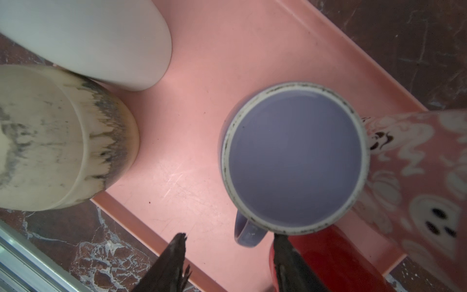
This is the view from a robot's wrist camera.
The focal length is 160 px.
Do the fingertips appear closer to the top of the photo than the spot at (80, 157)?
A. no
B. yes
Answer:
A.
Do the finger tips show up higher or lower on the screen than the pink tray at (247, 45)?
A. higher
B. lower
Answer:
B.
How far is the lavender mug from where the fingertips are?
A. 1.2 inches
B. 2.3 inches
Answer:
B.
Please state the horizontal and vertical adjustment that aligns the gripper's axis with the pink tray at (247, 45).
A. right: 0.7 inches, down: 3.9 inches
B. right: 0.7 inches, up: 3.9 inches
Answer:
B.
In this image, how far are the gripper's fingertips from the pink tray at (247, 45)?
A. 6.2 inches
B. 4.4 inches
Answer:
A.
